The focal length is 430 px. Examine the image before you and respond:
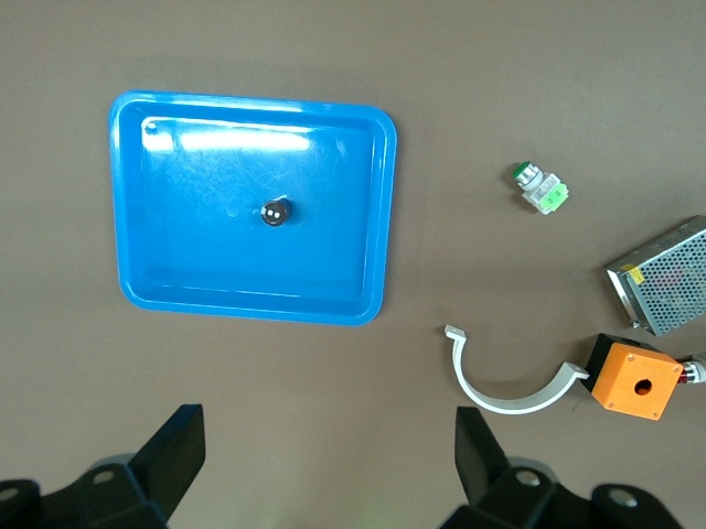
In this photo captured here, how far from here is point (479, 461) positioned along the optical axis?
11.8 centimetres

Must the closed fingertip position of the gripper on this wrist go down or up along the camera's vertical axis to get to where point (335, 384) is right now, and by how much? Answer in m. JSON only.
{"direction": "down", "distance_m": 0.097}

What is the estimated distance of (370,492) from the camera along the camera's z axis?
2.093 feet

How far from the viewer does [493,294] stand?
55.6cm

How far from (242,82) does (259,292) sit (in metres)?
0.259

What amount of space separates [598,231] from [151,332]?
600 mm

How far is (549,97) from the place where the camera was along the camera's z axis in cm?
49.4

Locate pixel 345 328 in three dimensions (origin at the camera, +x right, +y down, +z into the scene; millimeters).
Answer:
(-14, 80, 573)

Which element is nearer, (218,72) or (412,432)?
(218,72)

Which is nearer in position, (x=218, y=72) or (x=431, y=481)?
(x=218, y=72)

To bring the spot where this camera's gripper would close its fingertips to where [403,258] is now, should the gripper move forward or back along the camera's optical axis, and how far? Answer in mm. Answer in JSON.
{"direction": "forward", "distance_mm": 382}

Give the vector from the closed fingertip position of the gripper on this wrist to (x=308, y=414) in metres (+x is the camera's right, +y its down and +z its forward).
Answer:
(-0.058, 0.145, 0.443)

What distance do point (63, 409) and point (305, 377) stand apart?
359 millimetres

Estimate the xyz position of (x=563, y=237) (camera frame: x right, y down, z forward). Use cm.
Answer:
(26.0, -4.0, 53.5)

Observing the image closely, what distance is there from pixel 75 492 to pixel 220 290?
0.475m

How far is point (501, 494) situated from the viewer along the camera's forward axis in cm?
10.1

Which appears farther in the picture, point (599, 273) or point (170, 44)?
point (599, 273)

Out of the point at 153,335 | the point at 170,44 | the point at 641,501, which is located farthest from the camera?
the point at 153,335

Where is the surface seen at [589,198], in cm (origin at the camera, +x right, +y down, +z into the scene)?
(28.6, -8.6, 52.2)

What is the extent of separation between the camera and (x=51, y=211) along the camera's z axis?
1.781 feet

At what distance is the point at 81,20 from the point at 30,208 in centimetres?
23.9

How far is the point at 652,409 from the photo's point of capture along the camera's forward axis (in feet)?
1.705

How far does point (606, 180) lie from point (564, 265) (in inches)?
4.46

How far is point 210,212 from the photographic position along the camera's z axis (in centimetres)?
53.8

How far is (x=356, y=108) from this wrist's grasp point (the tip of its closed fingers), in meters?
0.396

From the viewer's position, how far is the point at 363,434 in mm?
613

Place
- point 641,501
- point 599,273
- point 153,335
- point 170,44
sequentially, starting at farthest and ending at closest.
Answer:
point 153,335 → point 599,273 → point 170,44 → point 641,501
